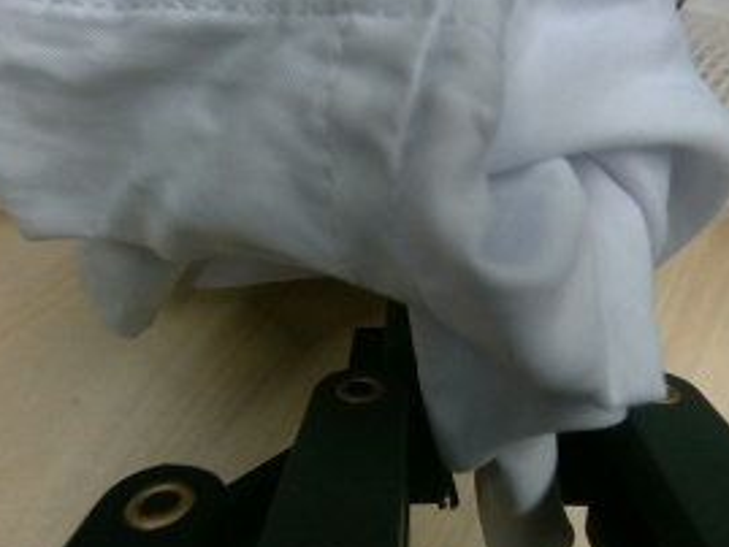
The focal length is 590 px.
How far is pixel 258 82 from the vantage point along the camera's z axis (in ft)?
0.208

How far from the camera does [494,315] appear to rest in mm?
61

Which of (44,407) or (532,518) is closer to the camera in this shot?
(532,518)

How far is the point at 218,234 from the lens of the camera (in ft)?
0.236

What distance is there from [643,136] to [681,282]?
4.17 inches

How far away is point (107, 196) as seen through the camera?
0.076 metres

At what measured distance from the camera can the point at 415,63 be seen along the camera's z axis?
5.6 cm

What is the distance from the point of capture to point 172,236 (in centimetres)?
7.5

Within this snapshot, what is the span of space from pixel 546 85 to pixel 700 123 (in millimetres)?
19

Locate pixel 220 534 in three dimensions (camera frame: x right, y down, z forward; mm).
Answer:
(-14, 26, 60)

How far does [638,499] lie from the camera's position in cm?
5.9

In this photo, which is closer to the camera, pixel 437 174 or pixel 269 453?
pixel 437 174

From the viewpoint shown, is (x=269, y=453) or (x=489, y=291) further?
(x=269, y=453)

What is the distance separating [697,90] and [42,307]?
0.457 ft

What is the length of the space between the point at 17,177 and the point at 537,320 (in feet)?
0.214

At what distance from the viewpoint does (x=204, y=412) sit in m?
0.132

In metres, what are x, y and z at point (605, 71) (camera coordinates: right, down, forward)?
(0.027, -0.023, 0.063)
